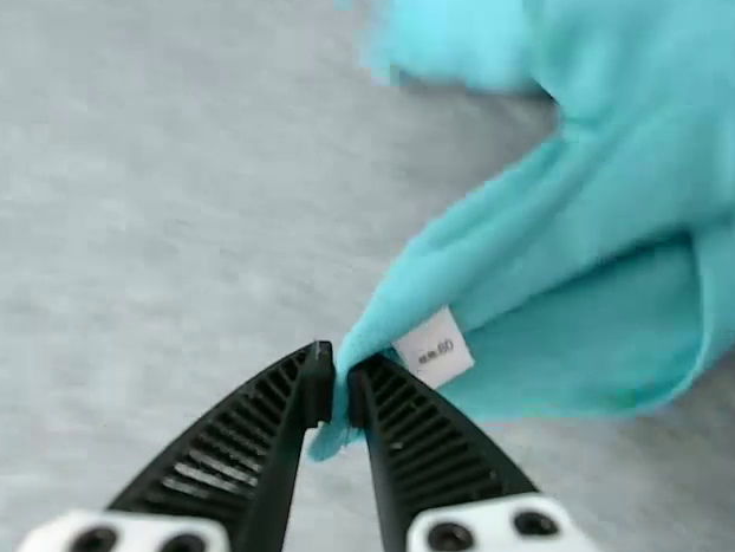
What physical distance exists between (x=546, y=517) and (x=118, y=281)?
258 mm

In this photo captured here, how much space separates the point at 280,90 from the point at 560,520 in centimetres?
22.1

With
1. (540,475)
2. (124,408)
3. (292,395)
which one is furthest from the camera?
(124,408)

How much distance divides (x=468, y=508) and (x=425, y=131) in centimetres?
17.0

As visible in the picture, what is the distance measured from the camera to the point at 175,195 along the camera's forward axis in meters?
0.269

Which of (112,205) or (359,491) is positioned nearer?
(359,491)

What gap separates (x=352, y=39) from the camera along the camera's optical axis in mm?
236

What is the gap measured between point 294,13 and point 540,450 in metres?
0.214

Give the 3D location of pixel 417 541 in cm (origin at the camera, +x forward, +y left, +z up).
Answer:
(7.2, -0.7, -3.5)

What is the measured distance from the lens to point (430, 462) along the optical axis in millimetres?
92

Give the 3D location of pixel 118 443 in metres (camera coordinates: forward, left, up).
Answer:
(0.273, 0.127, -0.085)

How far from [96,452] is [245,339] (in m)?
0.108

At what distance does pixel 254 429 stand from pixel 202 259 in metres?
0.178

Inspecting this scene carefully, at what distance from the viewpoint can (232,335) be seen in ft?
0.826

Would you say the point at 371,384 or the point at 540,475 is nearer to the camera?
the point at 371,384

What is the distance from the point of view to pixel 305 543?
0.227 meters

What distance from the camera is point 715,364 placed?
17.8cm

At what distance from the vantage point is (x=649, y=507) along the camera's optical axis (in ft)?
0.596

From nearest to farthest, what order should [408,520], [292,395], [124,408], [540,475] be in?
[408,520] < [292,395] < [540,475] < [124,408]

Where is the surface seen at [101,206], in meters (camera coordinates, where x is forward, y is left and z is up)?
(0.285, 0.142, 0.037)

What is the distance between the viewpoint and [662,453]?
18.2cm

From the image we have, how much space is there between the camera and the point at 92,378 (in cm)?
28.3
